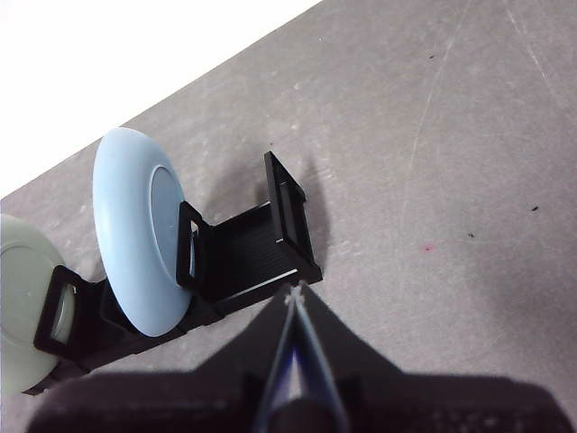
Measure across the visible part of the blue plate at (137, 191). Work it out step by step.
True size ≈ 18.0 cm
Opposite edges: (132, 129), (149, 335)
Size in the image = √((149 - 132)² + (335 - 129)²) = 207 px
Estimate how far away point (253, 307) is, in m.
0.414
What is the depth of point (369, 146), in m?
0.458
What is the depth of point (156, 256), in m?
0.332
